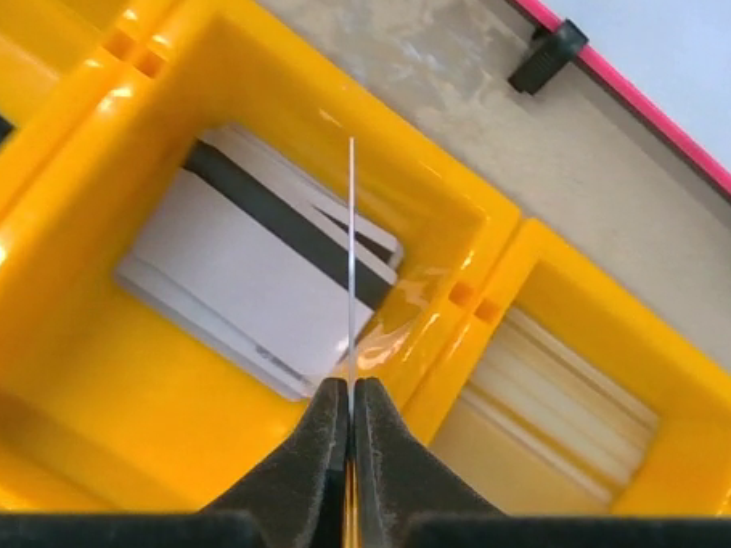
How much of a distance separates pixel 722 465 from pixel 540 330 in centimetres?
7.7

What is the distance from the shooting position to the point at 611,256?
0.318 m

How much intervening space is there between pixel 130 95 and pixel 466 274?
0.108m

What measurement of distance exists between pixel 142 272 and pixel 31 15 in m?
0.104

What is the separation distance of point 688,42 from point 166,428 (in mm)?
255

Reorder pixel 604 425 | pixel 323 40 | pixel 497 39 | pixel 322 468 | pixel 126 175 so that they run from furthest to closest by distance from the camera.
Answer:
pixel 497 39 > pixel 323 40 > pixel 604 425 > pixel 126 175 > pixel 322 468

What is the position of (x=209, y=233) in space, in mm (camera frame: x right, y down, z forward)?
(-57, -14, 255)

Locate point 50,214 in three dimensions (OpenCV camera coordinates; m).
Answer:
(-0.082, -0.015, 0.181)

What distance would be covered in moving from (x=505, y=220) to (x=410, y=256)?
0.184ft

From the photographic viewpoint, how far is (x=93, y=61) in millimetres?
190

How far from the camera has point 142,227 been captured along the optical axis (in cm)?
25.1

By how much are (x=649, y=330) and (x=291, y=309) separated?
125mm

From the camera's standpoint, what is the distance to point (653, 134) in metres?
0.331

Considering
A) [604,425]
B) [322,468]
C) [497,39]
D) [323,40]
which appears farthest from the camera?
[497,39]

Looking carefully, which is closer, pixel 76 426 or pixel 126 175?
pixel 126 175

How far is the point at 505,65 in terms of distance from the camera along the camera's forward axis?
315 mm

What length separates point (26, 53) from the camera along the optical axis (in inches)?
10.18

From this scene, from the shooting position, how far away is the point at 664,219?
12.90 inches

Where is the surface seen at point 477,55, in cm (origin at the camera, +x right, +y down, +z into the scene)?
(4.9, -9.5, 31.1)

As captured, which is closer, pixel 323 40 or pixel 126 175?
pixel 126 175

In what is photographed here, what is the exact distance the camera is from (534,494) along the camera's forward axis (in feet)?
0.864

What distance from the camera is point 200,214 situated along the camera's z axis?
0.835 ft
